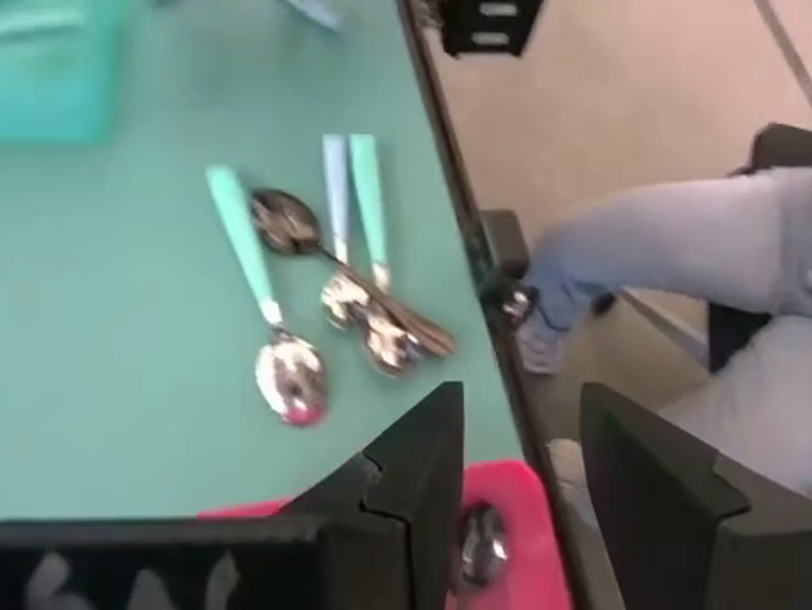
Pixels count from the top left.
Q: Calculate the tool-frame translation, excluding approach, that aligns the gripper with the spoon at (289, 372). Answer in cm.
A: Go 12.4 cm to the left and 9.6 cm down.
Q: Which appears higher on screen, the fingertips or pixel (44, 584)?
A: The fingertips are higher in the photo.
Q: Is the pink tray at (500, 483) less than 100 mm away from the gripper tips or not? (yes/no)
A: No
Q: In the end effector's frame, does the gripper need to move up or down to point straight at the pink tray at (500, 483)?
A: It's down in the gripper's frame.
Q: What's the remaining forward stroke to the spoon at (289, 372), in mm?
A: 207 mm or so.
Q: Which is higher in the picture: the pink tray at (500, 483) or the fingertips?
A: In the picture, the fingertips appear higher than the pink tray at (500, 483).
